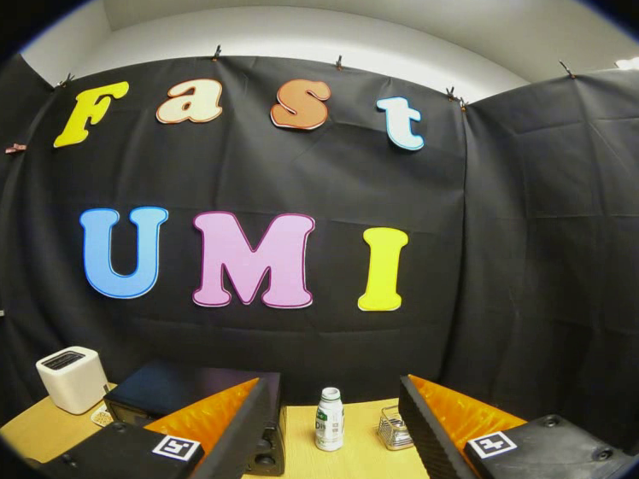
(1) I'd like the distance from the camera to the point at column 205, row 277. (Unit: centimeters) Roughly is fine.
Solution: 78 cm, roughly.
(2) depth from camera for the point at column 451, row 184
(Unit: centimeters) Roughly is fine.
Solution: Looks like 99 cm.
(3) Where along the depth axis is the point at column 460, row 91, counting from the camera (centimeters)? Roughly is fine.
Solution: 108 cm.
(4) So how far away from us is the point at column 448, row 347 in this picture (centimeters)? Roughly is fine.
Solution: 93 cm from the camera.
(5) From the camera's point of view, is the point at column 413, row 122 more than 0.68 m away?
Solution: yep
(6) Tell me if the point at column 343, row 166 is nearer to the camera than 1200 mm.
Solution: yep
